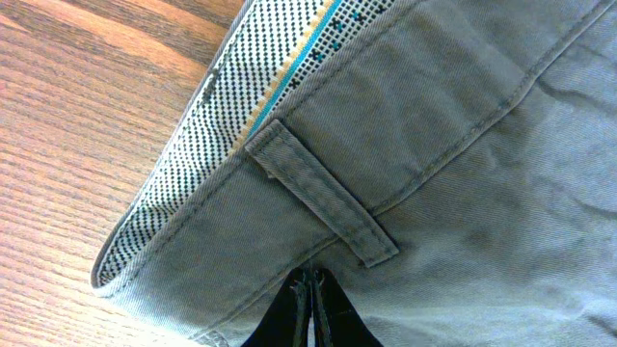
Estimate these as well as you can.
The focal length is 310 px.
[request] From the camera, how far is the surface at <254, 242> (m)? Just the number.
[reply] 0.110
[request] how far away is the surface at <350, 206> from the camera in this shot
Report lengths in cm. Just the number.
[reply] 10.9
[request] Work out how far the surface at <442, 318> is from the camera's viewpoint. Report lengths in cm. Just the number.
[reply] 12.2
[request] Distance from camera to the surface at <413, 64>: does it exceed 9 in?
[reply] no
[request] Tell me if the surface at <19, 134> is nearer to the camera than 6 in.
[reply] yes
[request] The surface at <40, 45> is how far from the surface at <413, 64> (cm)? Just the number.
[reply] 11.6
